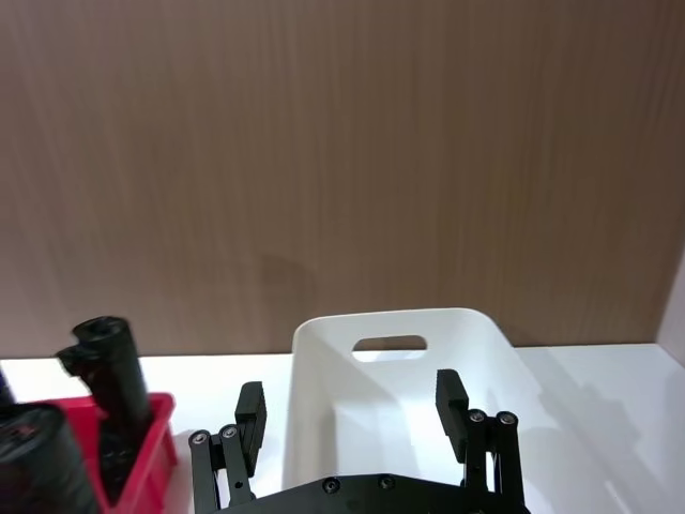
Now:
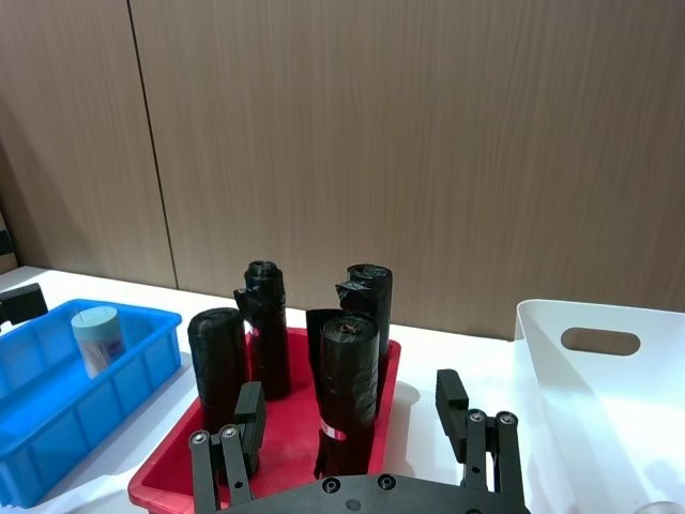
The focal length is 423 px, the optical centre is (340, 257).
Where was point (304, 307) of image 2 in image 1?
hidden
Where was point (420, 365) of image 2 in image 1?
[225, 402]
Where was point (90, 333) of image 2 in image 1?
out of view
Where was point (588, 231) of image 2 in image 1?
[375, 230]
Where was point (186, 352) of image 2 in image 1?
out of view
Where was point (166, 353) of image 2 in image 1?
out of view
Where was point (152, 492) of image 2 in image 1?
out of view
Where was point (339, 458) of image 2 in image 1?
out of view
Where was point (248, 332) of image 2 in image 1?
out of view
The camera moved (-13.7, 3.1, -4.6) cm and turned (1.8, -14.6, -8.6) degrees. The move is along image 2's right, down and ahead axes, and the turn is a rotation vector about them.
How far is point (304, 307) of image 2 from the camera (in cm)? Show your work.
Same point in image 1: hidden, so can't triangulate
Depth by eye ≈ 69.4 cm
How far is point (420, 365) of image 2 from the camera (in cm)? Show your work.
Same point in image 1: (225, 402)
Lens distortion: small
Without the rotation = (225, 402) rotated by (-1.8, 14.6, 8.6) degrees = (314, 400)
Parallax in x = 314 - 420 = -106 px
Pixels from centre = 314 - 340 = -26 px
Depth = (focal length · move right - pixels from centre · move ahead) / parallax = (423 · (-13.7) - (-26) · (-4.6)) / (-106) = (-5795.1 - 119.6) / (-106) = -5914.7 / (-106) = 55.8 cm
